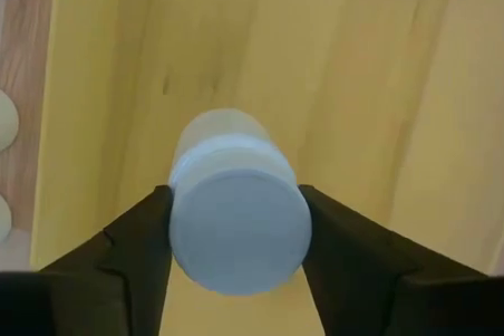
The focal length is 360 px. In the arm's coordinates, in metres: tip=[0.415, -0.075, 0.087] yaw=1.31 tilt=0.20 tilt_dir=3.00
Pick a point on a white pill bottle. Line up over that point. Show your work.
White pill bottle: pixel (234, 218)
Spot straight below the gripper: (234, 198)
Error right in the image ≈ -0.001 m
Error up in the image ≈ 0.002 m
Image right, in the arm's axes = (cos(yaw), sin(yaw)) = (cos(1.31), sin(1.31)) = (0.258, 0.966)
Image up, in the arm's axes = (-sin(yaw), cos(yaw)) = (-0.966, 0.258)
Move = error right × image right + error up × image up = -0.001 × (0.258, 0.966) + 0.002 × (-0.966, 0.258) = (-0.002, 0.000) m
Goal = tip + move = (0.415, -0.075) + (-0.002, 0.000) = (0.413, -0.075) m
Distance to move = √((-0.002)² + 0.000²) = 0.002 m
Lined up to begin with (within 0.02 m)? 0.002 < 0.02, so yes
